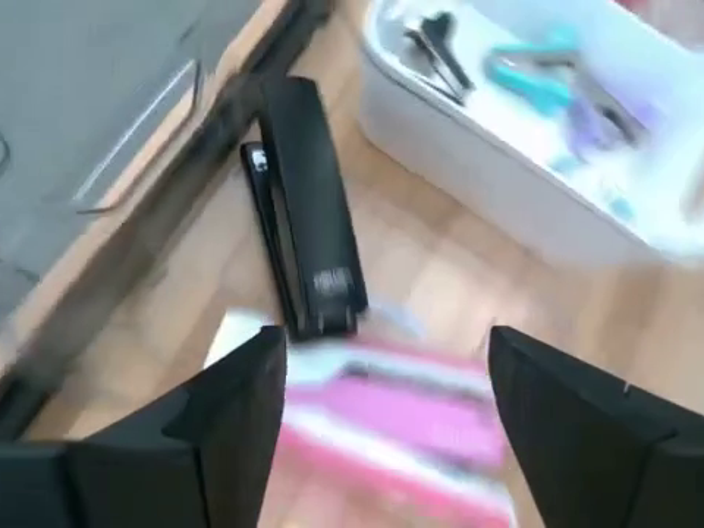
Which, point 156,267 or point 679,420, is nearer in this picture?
point 679,420

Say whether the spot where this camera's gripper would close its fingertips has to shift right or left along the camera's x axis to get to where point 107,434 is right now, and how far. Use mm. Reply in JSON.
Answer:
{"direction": "left", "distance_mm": 40}

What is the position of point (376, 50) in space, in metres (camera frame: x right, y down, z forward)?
(0.010, -0.092, 0.205)

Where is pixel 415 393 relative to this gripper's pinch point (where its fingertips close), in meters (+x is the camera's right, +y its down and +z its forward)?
(0.020, 0.040, 0.110)

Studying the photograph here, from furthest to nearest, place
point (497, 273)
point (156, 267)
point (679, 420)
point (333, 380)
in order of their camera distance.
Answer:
point (497, 273), point (156, 267), point (333, 380), point (679, 420)

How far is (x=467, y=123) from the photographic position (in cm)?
21.2

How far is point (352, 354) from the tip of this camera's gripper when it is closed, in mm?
113

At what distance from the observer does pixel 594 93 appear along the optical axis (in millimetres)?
293

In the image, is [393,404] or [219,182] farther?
[219,182]

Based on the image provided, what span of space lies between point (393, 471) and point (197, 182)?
17.1 centimetres

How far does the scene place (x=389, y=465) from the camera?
20.8 centimetres

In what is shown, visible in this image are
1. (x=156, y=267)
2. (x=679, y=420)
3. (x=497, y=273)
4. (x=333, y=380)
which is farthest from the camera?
(x=497, y=273)

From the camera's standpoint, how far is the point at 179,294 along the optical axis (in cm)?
24.0

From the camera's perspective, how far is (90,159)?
24.6 cm

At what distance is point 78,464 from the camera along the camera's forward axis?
36 mm

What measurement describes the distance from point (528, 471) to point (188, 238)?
20.4 centimetres

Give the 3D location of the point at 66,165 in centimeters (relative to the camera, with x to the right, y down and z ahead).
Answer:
(-14.5, -5.0, 23.8)

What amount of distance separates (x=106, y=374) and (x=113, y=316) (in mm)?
28

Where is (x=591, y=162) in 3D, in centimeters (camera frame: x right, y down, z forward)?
(14.5, -6.2, 28.8)

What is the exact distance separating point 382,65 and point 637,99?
0.607 ft

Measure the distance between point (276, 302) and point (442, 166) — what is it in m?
0.114

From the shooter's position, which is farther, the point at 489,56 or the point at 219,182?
the point at 489,56

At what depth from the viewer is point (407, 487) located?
21.4 cm

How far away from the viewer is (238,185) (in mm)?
256

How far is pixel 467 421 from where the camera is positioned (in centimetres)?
22.3

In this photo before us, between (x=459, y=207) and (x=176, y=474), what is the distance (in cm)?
24.7

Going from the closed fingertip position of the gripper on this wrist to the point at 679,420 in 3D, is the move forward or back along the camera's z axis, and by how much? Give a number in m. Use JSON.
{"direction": "back", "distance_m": 0.046}
